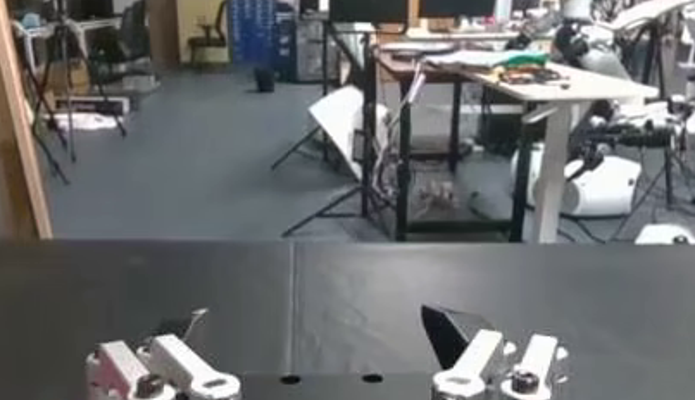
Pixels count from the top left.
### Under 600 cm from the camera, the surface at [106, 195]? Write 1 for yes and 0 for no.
1

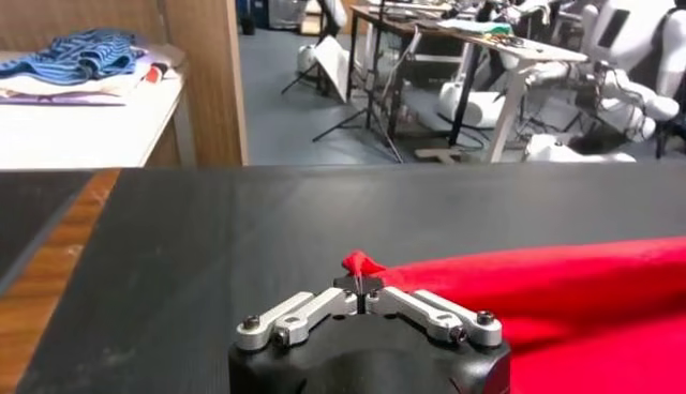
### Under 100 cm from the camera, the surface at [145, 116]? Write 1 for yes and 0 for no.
1

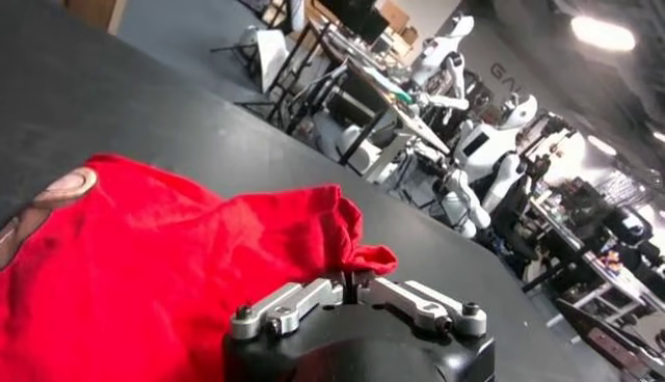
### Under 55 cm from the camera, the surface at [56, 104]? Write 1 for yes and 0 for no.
1

